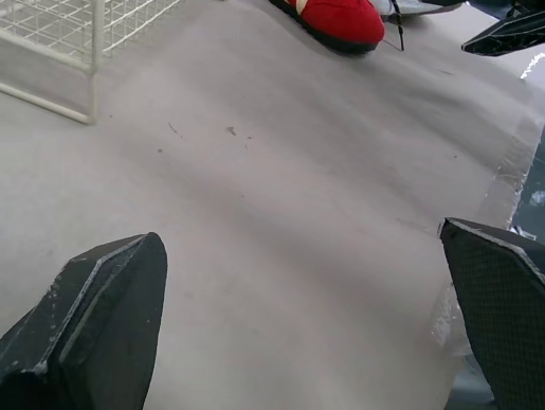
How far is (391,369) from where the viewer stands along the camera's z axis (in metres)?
0.167

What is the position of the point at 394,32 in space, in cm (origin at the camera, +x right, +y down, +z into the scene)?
(12.5, -17.8, 44.0)

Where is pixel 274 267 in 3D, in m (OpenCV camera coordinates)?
(0.001, 0.027, 0.184)

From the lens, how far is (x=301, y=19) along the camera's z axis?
38.1 centimetres

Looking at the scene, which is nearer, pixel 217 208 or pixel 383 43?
pixel 217 208

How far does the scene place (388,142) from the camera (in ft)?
0.953

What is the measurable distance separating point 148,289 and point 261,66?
257mm

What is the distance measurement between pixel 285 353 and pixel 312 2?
0.312m

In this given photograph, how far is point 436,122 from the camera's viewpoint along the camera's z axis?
33.2 centimetres

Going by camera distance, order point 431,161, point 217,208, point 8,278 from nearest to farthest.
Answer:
point 8,278, point 217,208, point 431,161

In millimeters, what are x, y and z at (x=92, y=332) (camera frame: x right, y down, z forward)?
(-26, 18, 60)

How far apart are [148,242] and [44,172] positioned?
0.409 feet

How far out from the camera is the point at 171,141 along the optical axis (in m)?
0.224

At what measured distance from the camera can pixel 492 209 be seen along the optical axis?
0.271m

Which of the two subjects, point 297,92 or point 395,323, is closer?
point 395,323

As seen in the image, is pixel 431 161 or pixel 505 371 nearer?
pixel 505 371

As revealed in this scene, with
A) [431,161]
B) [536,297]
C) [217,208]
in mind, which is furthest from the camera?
[431,161]

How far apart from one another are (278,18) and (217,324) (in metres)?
0.307

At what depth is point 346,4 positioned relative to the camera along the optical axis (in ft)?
1.186

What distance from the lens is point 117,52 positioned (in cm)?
26.4

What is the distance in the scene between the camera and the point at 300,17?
1.250 ft

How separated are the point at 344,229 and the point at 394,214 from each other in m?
0.038

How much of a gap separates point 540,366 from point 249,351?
0.105 meters
